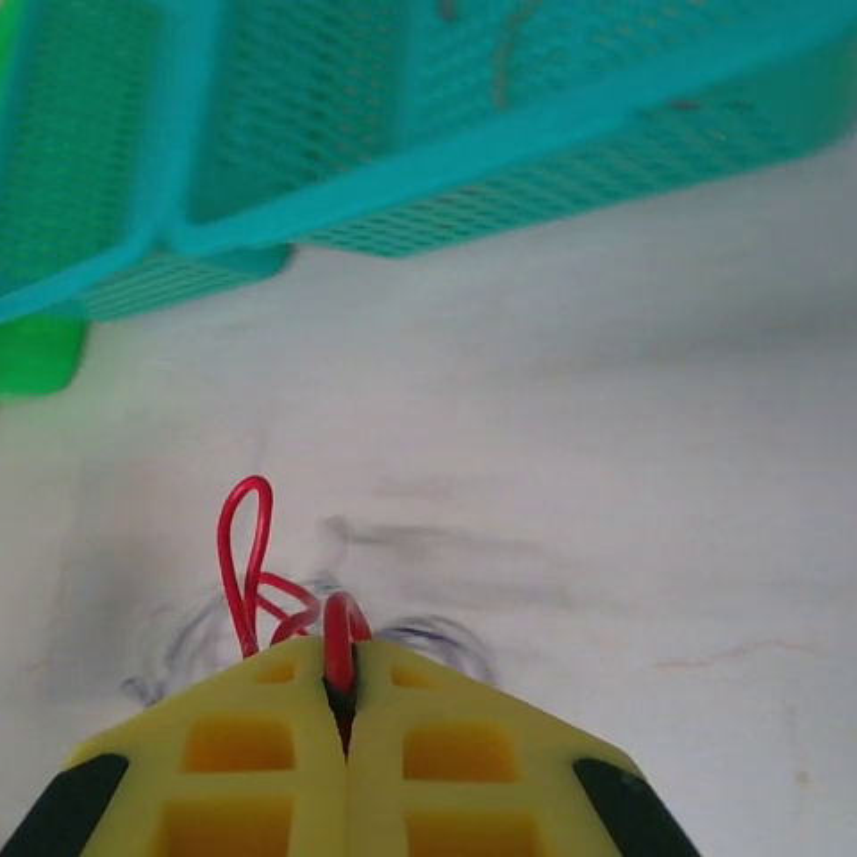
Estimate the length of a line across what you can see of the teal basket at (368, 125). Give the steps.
Real span ≈ 23.4 cm
Edges: (195, 128), (845, 128)
Span in pixels = 845 − 195 = 650 px
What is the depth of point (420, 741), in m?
0.071
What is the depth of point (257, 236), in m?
0.247
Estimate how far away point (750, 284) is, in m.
0.227
